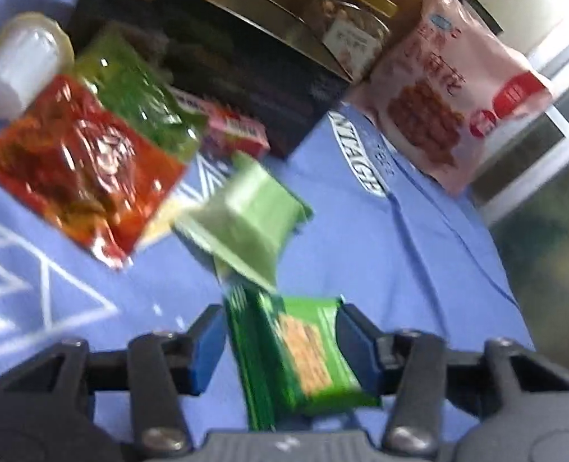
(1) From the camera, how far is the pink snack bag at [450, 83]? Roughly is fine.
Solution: roughly 49 centimetres
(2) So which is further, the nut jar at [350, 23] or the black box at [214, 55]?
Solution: the nut jar
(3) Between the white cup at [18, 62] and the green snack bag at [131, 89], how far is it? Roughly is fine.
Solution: roughly 7 centimetres
